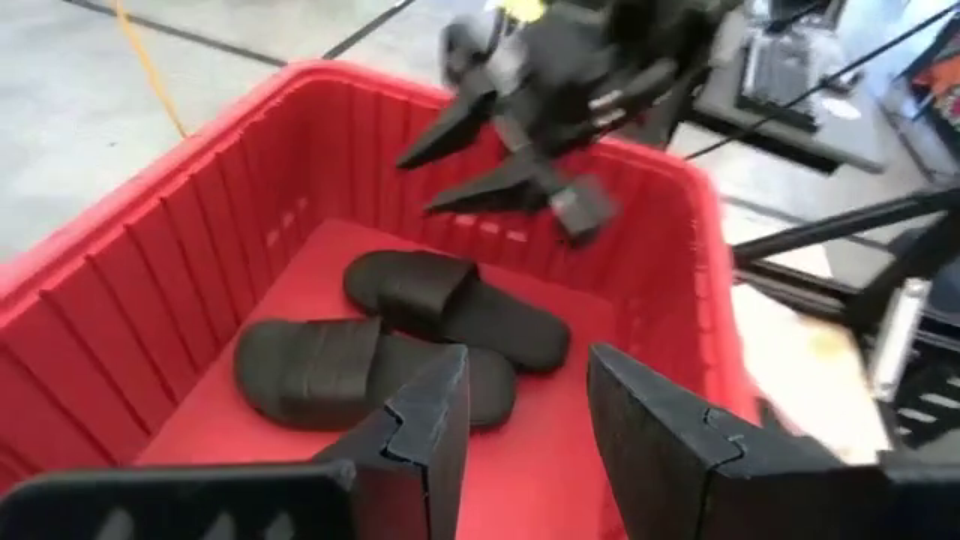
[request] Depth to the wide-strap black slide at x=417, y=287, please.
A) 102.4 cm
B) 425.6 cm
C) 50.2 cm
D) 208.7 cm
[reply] C
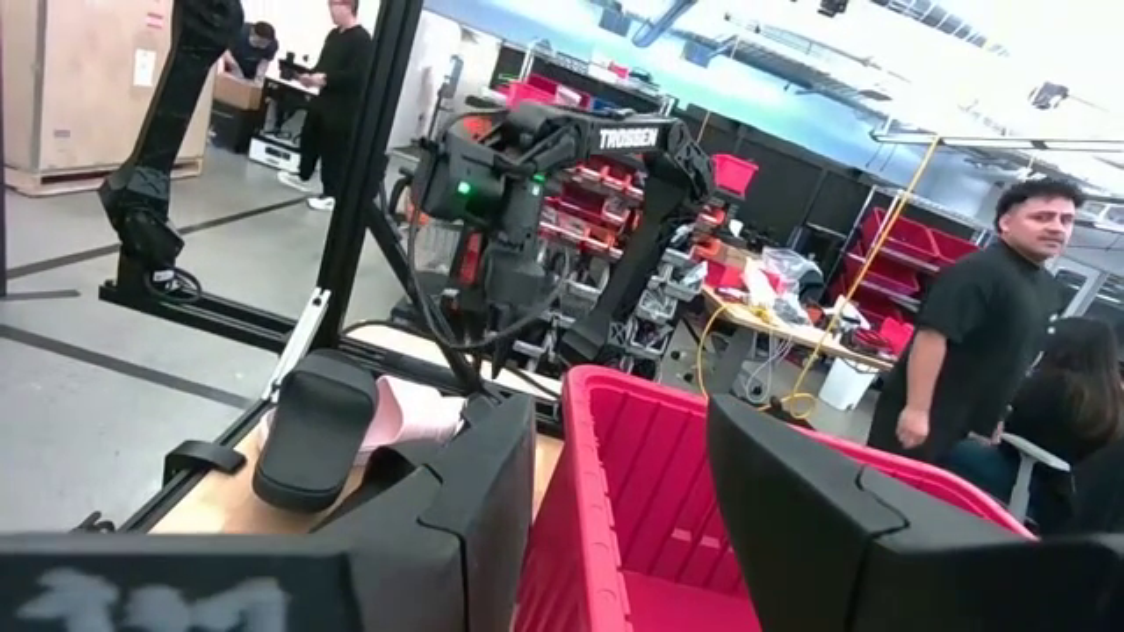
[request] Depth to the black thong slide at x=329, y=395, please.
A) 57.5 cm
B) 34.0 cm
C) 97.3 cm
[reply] A
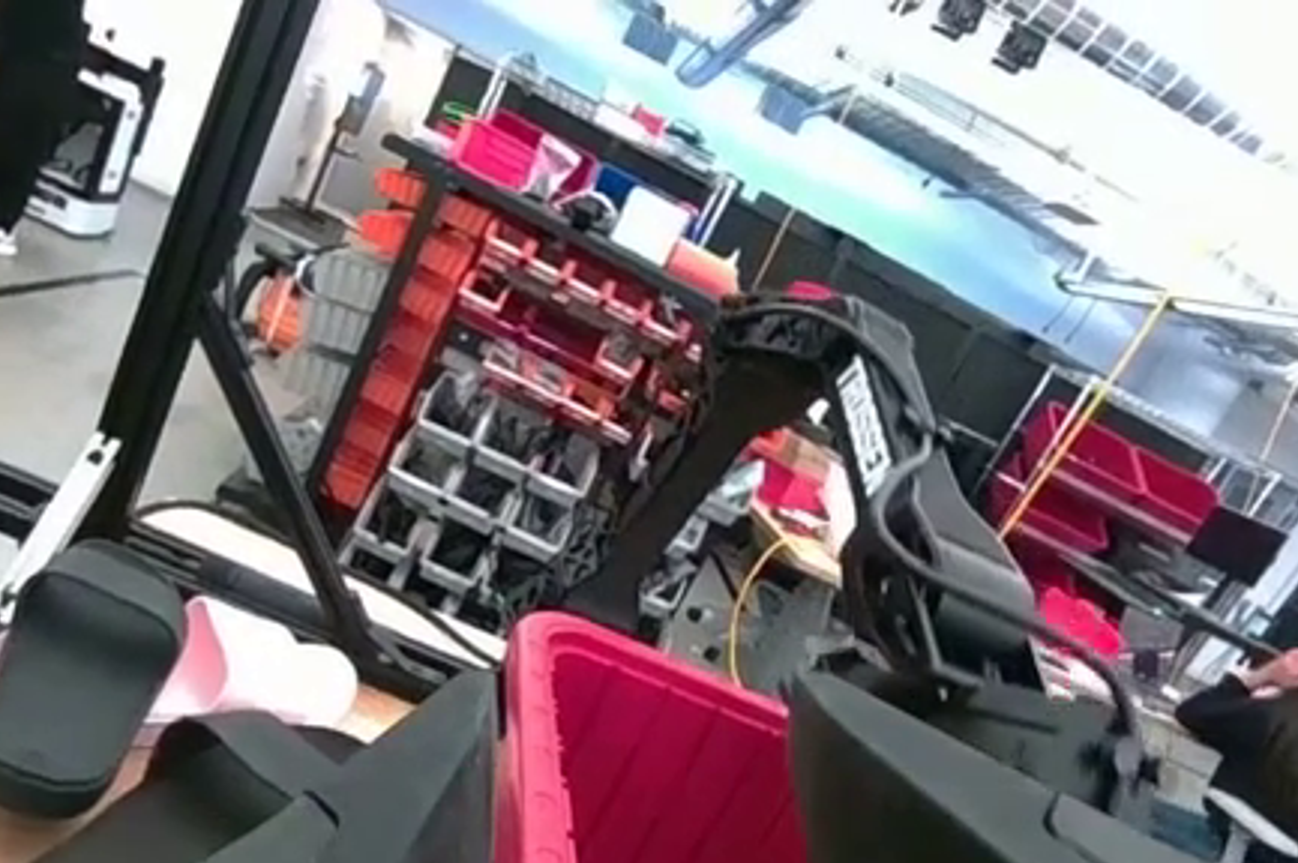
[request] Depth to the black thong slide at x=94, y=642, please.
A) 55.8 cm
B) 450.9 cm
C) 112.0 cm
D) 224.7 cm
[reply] A
